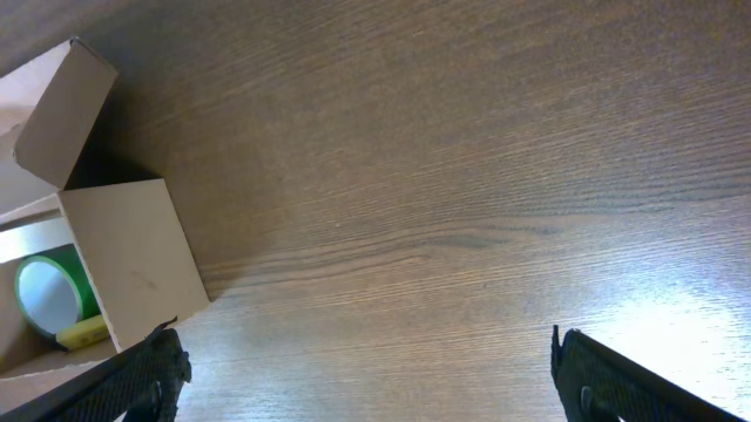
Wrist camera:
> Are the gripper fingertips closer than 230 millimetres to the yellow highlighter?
No.
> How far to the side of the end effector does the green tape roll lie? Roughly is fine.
Left 313 millimetres.
